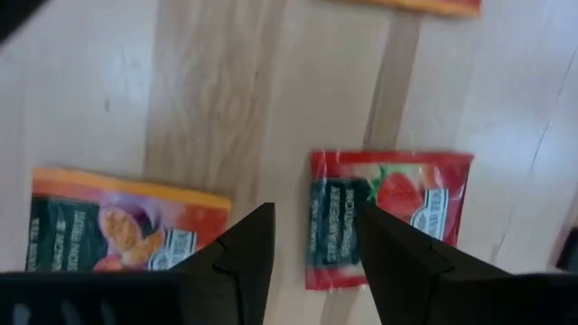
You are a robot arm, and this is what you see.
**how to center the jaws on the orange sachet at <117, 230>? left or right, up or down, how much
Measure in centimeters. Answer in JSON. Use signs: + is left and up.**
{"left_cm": 8.2, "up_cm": -1.1}

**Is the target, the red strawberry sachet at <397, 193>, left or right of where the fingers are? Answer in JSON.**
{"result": "right"}

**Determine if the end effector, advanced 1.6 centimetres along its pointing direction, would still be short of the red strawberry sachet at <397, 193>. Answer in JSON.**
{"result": true}

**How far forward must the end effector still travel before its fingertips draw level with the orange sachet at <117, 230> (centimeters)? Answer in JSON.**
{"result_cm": 0.7}

